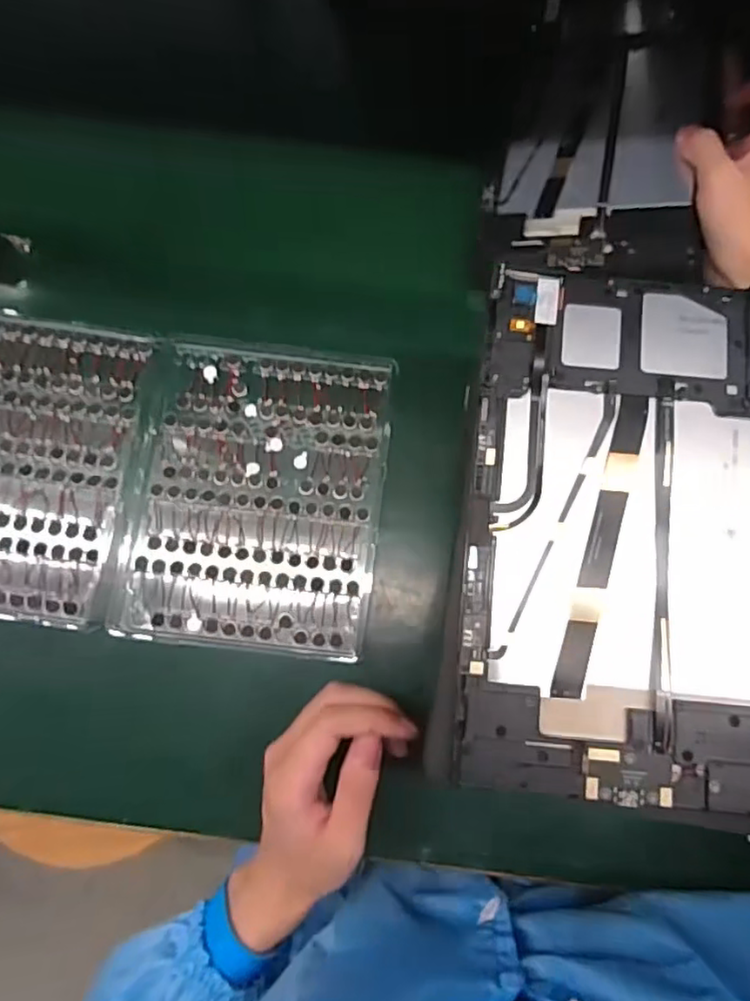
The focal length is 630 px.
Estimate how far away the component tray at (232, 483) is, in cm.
43.2
